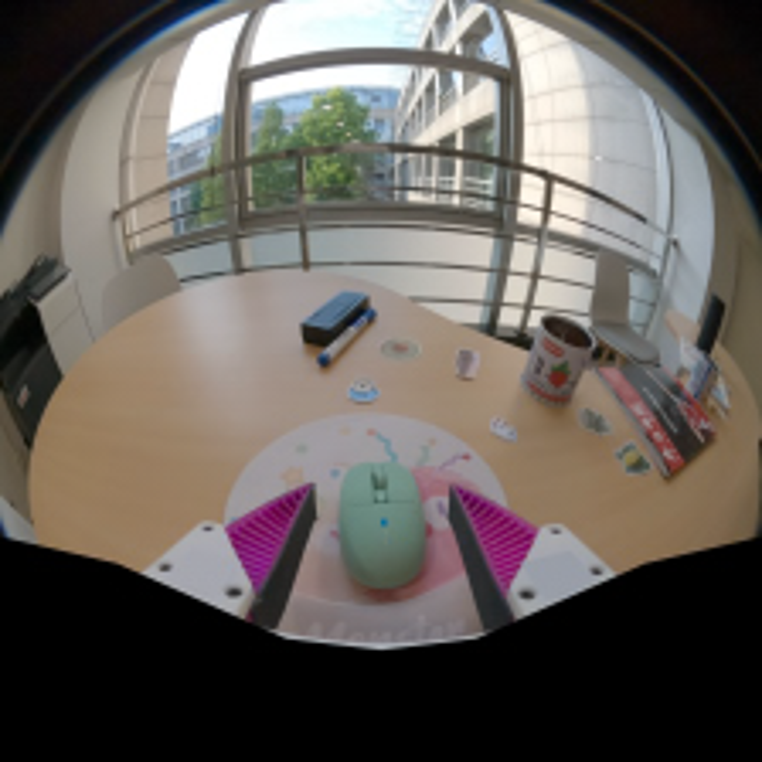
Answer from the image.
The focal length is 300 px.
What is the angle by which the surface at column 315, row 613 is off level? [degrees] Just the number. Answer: 26
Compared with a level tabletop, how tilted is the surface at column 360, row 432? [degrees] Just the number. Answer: 1
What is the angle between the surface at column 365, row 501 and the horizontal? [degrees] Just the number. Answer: 14
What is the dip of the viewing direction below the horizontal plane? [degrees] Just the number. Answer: 39
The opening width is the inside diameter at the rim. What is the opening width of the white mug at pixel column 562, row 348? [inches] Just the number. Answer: 2.6
